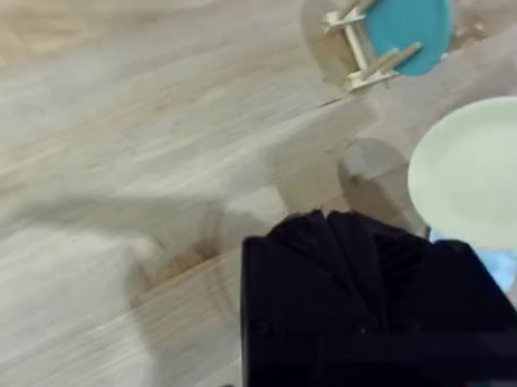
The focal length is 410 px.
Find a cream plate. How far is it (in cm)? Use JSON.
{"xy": [495, 195], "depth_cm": 28.2}
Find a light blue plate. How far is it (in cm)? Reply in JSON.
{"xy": [408, 18], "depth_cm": 37.9}
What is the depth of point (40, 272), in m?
0.339
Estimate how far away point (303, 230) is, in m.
0.174
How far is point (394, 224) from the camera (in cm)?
42.5
